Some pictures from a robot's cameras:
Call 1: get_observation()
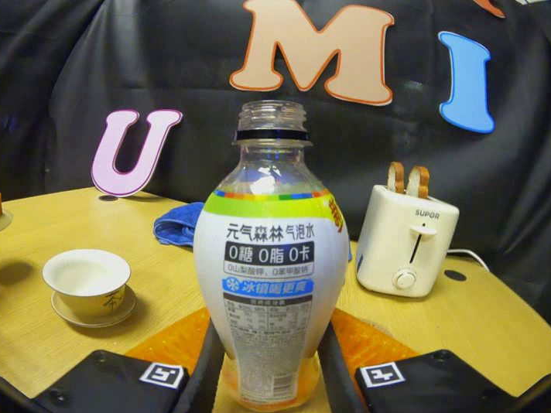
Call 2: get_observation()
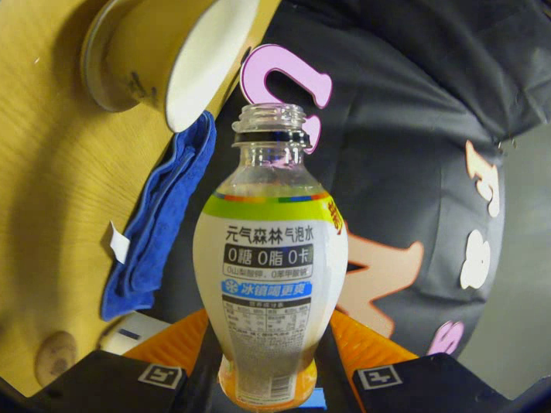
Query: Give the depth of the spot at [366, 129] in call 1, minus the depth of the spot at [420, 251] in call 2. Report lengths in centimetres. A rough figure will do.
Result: -13 cm.
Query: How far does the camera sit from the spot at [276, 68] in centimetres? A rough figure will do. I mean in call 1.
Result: Around 52 cm.
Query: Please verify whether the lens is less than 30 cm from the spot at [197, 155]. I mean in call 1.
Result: No.
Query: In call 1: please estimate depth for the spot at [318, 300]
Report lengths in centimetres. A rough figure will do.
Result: Around 8 cm.
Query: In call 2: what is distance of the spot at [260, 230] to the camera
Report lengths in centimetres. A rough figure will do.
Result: Around 7 cm.
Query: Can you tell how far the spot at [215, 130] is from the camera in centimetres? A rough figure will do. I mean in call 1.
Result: Around 61 cm.
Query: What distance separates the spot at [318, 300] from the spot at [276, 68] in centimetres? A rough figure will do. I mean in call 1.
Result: Around 61 cm.
